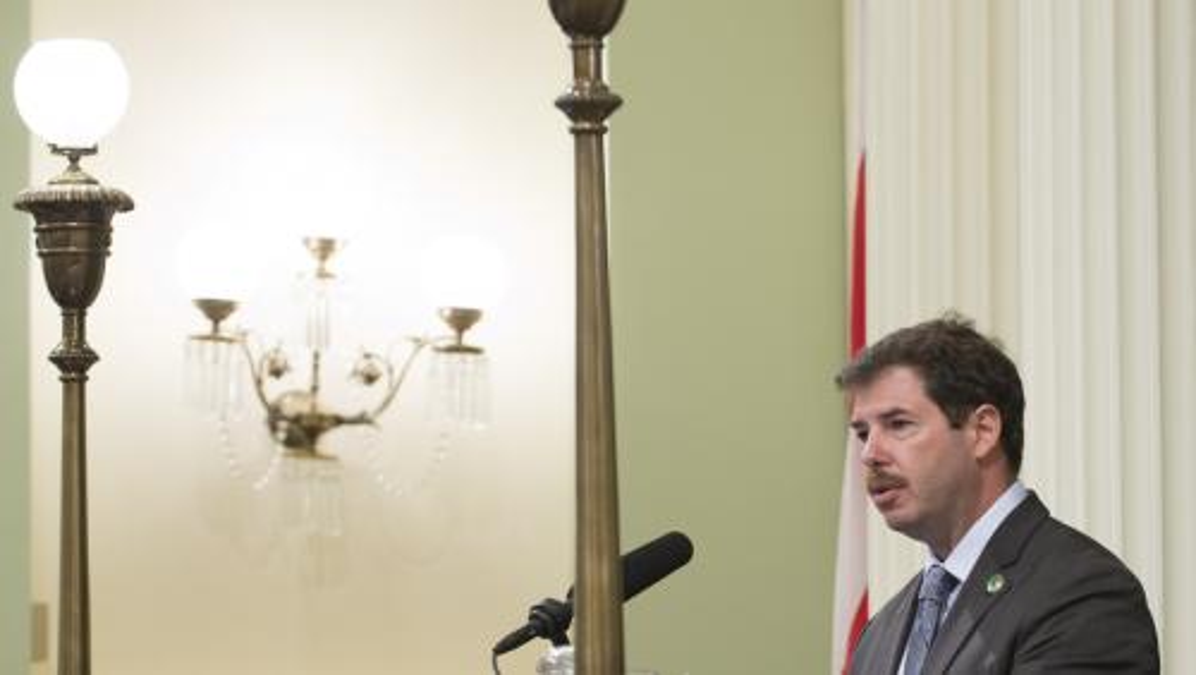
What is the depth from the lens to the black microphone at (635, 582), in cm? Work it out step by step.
Opposite edges: (491, 657), (692, 540)
True size across the view ≈ 29.1 cm
Apparent size = √((692 − 491)² + (657 − 540)²) = 233 px
Focal length ≈ 3820 px
Distance from the camera = focal length × true size / apparent size = 3820 × 29.1 / 233 = 477.1 cm
